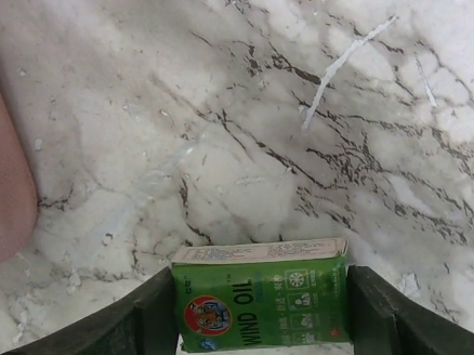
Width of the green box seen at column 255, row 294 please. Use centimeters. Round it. 3 cm.
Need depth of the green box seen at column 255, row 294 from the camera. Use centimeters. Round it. 13 cm.
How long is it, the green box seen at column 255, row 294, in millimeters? 52 mm.
